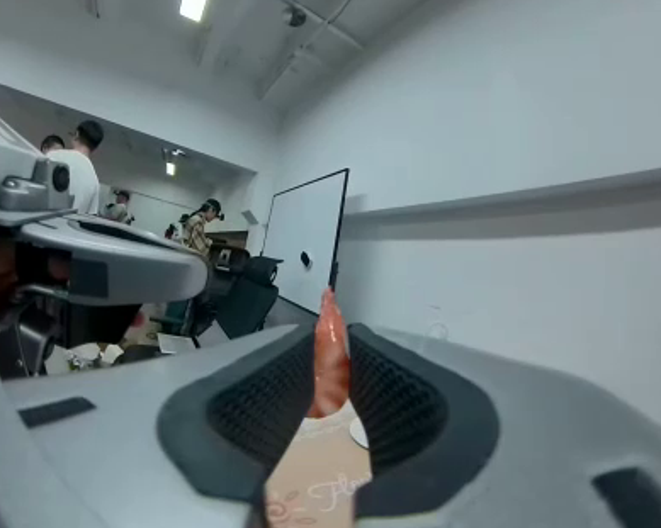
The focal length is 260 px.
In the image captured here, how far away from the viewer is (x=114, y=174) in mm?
4276

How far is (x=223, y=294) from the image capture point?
5.393ft

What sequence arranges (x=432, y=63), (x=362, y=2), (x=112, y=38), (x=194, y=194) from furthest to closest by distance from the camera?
1. (x=194, y=194)
2. (x=112, y=38)
3. (x=362, y=2)
4. (x=432, y=63)

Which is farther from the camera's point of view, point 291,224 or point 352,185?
point 291,224

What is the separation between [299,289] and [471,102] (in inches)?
56.06

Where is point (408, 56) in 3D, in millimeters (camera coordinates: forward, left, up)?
(1268, -521, 1304)

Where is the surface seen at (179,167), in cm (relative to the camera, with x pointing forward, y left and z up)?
(485.2, 334.2, 198.3)

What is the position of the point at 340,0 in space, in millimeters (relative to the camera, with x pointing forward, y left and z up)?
(1369, -89, 2059)

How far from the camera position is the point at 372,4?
4.131 ft

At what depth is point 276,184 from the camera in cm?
281.6

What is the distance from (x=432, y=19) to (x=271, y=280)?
1.90m

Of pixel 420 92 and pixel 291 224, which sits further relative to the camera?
pixel 291 224

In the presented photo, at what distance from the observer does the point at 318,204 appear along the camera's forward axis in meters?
1.63

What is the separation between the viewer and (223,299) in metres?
1.58

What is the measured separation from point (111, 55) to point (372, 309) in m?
3.69

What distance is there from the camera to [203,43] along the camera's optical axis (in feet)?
6.44

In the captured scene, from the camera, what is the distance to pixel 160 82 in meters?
2.11

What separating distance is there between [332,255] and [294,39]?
85.62 inches

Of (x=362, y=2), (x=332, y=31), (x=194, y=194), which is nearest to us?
(x=362, y=2)

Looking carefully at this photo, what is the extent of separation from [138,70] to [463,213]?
3.48m

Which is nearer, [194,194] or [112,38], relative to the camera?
[112,38]

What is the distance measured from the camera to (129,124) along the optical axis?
2.06 metres

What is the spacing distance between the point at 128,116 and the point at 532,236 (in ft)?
11.53
